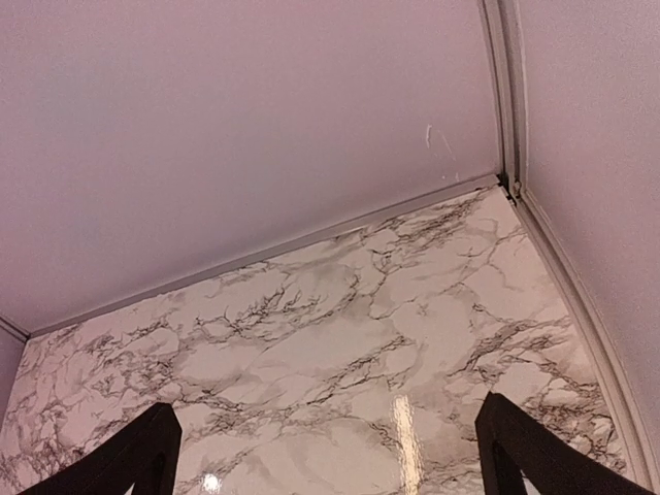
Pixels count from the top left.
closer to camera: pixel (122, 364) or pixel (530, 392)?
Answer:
Pixel (530, 392).
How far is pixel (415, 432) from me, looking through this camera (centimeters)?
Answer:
29.5 cm.
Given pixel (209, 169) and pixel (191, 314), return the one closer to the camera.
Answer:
Pixel (209, 169).
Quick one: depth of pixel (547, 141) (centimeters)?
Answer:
33.7 cm.
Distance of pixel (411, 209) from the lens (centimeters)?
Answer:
47.4 cm.
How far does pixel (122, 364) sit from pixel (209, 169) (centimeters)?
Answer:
35.2 cm.
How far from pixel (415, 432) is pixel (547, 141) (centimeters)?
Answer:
34.1 cm.
